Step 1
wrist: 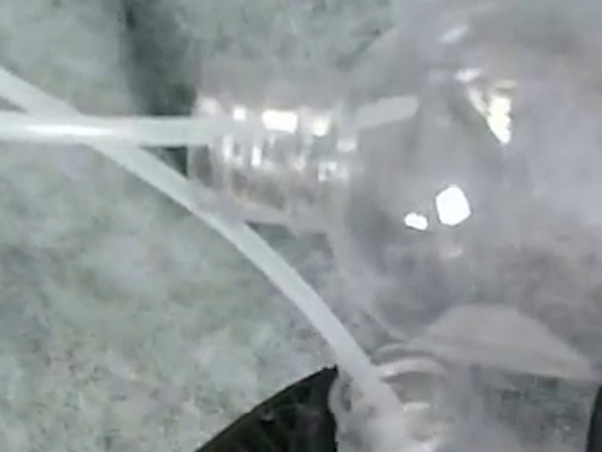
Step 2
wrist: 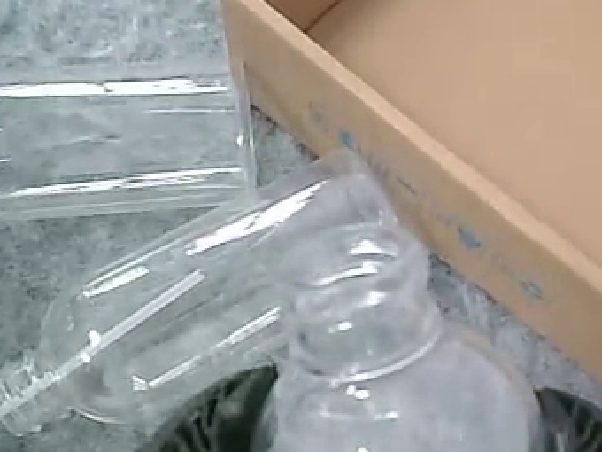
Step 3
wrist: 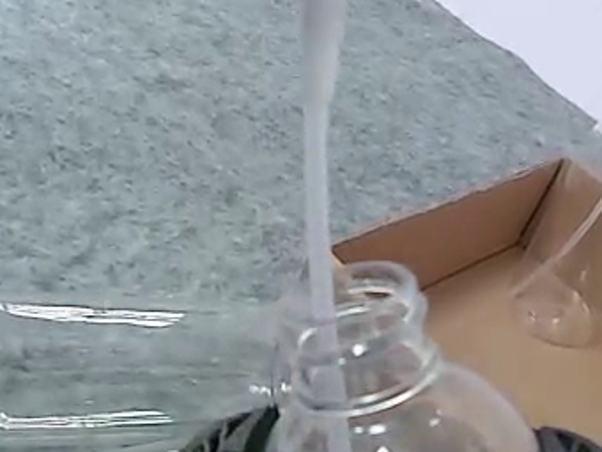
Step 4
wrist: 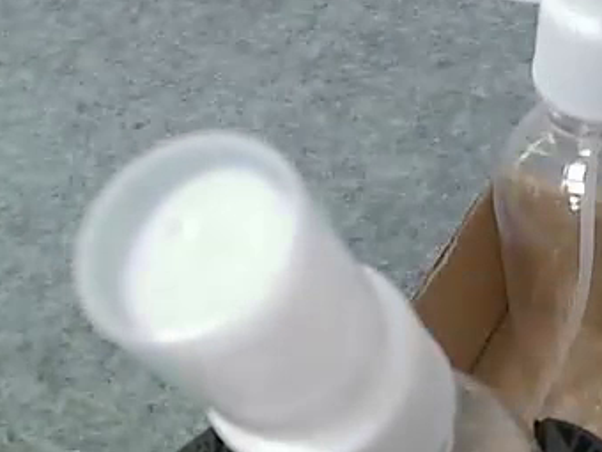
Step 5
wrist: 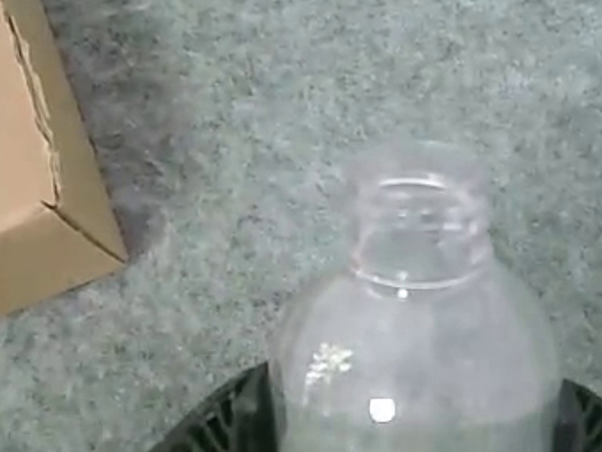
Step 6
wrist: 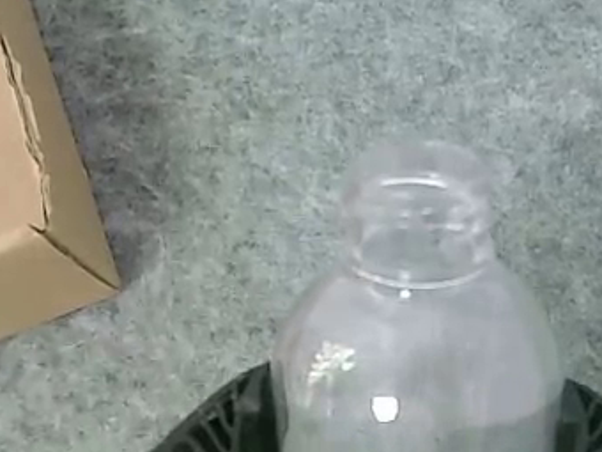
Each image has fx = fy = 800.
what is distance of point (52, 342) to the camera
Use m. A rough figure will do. About 0.25 meters from the camera.
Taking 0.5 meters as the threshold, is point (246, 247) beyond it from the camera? no
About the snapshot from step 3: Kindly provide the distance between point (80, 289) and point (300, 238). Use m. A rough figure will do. Straight line: 0.09 meters.
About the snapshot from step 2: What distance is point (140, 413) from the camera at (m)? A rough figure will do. Around 0.23 meters.
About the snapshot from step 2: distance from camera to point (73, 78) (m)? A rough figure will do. The depth is 0.28 meters.
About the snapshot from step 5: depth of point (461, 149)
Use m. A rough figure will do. Maybe 0.25 meters.
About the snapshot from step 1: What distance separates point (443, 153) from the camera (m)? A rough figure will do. I'd estimate 0.11 meters.
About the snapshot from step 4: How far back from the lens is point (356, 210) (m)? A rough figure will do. 0.29 meters, roughly.
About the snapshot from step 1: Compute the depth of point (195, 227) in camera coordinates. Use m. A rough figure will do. Its depth is about 0.12 meters.
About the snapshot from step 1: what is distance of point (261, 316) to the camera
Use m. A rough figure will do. 0.13 meters or so.
